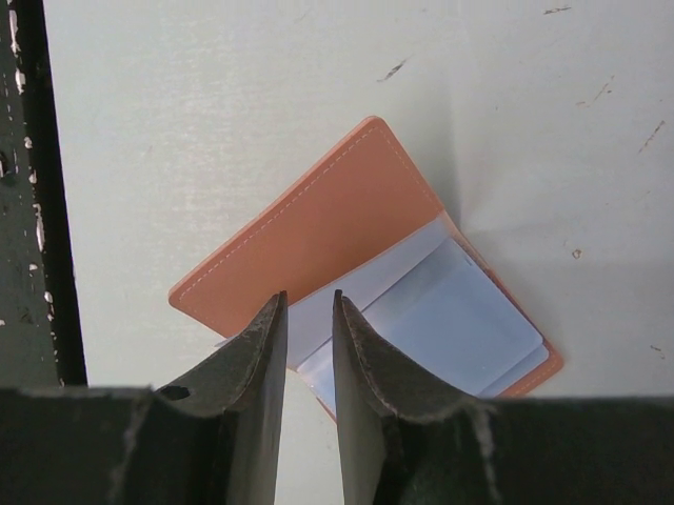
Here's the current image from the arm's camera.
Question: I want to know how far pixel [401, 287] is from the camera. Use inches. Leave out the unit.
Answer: 8.5

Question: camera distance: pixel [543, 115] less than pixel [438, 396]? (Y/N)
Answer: N.

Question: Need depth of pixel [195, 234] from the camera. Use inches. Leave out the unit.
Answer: 8.8

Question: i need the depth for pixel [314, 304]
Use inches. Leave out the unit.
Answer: 7.4

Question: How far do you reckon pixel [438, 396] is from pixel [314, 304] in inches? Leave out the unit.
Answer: 4.6

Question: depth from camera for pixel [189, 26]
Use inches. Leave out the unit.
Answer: 8.2

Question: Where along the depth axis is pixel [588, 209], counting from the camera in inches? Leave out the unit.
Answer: 8.1

